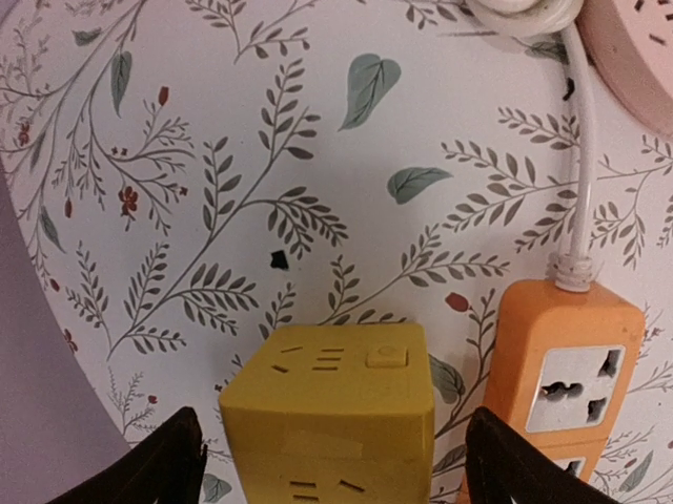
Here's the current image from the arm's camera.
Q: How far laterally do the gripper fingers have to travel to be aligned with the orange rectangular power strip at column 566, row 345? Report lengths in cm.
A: right: 7.4
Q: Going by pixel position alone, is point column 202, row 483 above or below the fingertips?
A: below
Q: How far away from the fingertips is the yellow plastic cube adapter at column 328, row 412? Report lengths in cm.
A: 1.6
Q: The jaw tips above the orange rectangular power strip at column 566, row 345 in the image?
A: no
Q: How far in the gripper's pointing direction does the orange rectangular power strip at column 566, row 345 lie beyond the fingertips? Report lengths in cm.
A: 1.1
